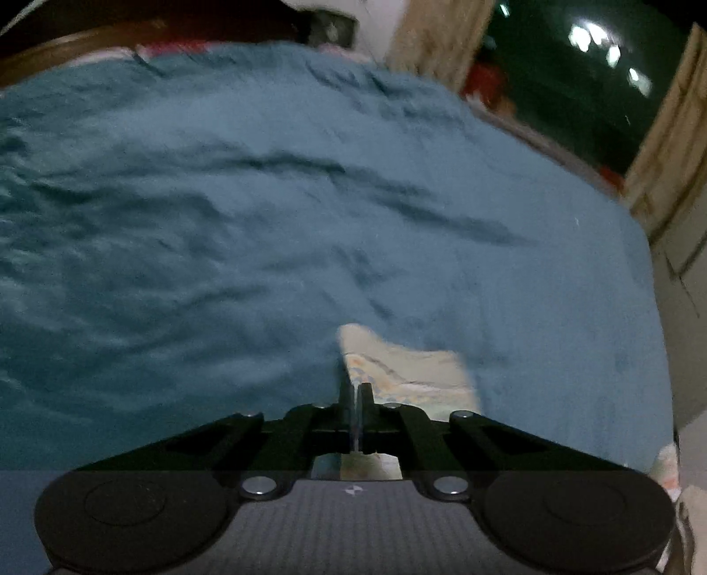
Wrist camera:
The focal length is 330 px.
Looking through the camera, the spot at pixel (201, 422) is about 184 mm away.
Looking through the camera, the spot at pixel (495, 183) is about 601 mm away.
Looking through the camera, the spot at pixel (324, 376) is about 225 mm away.
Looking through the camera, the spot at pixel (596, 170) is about 1752 mm away.
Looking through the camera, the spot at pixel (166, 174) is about 364 mm away.
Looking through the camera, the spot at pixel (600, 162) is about 1841 mm away.
